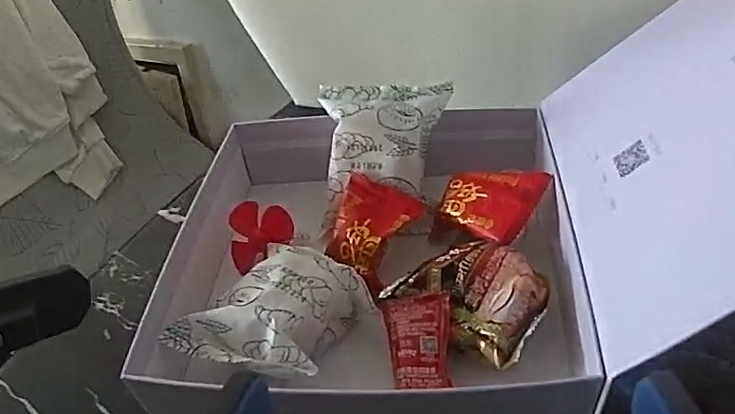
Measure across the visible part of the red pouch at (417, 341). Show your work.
Physical size ≈ 3.0 cm
Edges: (389, 343), (448, 339)
Size in the image = √((448 - 389)² + (343 - 339)²) = 59 px
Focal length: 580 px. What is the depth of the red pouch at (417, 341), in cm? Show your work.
Distance from the camera = focal length × physical size / size in the image = 580 × 3.0 / 59 = 29.5 cm
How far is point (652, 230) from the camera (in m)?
0.259
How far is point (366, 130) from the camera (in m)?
0.364
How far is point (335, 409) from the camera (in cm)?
24.1
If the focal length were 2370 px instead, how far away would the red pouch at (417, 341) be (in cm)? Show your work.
Distance from the camera = focal length × physical size / size in the image = 2370 × 3.0 / 59 = 120.5 cm
